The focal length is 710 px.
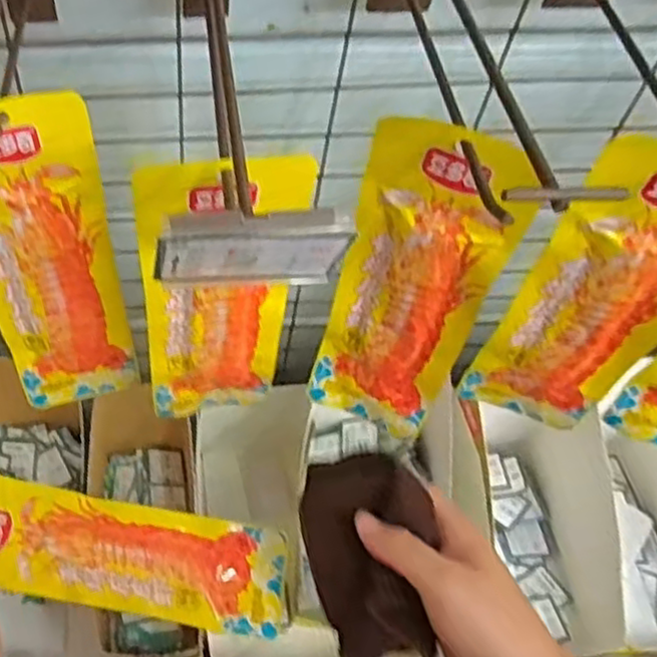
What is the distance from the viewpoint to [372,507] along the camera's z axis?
40.0 cm

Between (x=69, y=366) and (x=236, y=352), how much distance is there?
11.3cm

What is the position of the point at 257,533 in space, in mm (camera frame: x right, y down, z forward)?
(-56, 146, 511)

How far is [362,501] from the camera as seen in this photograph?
40.2 cm

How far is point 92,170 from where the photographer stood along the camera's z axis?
1.022 ft

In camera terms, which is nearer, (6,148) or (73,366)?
(6,148)

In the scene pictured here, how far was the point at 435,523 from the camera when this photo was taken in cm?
40.3

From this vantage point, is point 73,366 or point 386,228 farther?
point 73,366

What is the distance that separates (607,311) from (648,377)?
107 mm

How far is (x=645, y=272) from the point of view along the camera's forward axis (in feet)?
1.216

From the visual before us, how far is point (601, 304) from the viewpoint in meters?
0.396

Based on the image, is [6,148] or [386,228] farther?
[386,228]

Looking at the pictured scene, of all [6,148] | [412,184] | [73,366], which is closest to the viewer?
[6,148]

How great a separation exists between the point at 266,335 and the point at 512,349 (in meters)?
0.149

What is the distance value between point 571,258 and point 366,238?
0.326ft

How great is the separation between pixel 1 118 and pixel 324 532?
0.277 meters

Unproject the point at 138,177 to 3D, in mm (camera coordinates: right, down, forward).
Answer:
(-77, -60, 269)

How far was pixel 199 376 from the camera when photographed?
416 mm

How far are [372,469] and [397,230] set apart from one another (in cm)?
13.6

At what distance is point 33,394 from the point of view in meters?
0.426

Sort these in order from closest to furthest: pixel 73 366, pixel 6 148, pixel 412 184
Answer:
1. pixel 6 148
2. pixel 412 184
3. pixel 73 366

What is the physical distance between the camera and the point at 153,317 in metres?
0.354

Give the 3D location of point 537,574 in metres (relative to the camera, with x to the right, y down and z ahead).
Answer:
(0.164, 0.204, 0.648)
